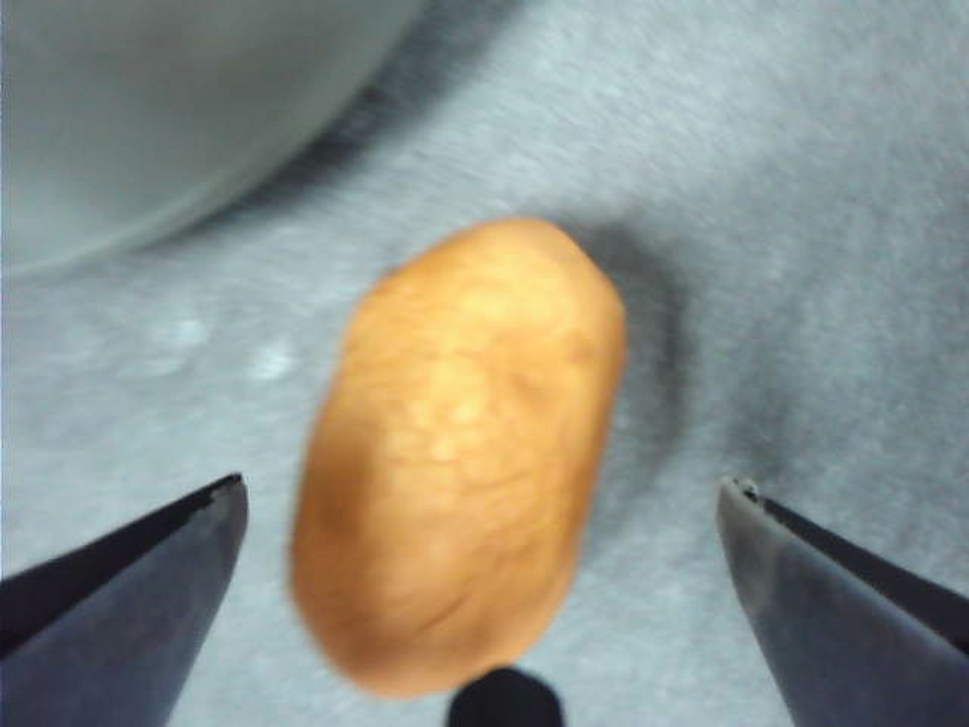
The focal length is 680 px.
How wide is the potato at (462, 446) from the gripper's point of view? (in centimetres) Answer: 5.2 cm
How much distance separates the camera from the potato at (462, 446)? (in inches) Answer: 4.4 in
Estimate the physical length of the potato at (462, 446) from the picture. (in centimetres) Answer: 8.7 cm
